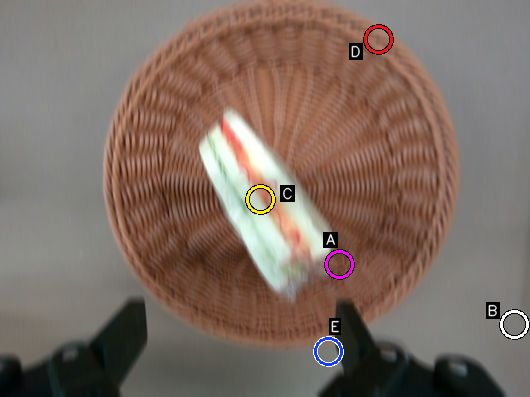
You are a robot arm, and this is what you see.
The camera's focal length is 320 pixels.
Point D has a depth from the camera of 0.236 meters.
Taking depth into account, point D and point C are 0.148 meters apart.
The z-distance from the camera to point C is 0.227 meters.
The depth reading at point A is 0.328 meters.
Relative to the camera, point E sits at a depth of 0.365 meters.
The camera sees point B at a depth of 0.356 meters.
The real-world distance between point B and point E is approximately 0.208 meters.
